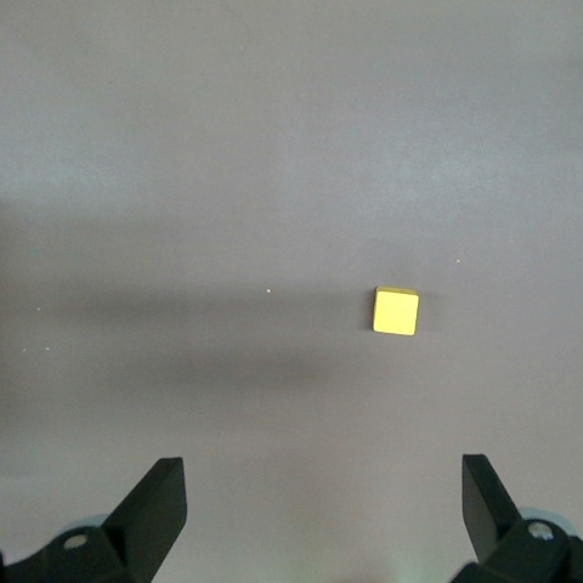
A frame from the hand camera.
how far in front of the tool tip is the yellow block at (x=396, y=304), along the approach
I need it in cm. Round it. Format: JSON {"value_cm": 40}
Where is the yellow block at (x=396, y=304) left-right relative to the gripper fingers, and how far in cm? Round it. Format: JSON Positive means left. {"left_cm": -6}
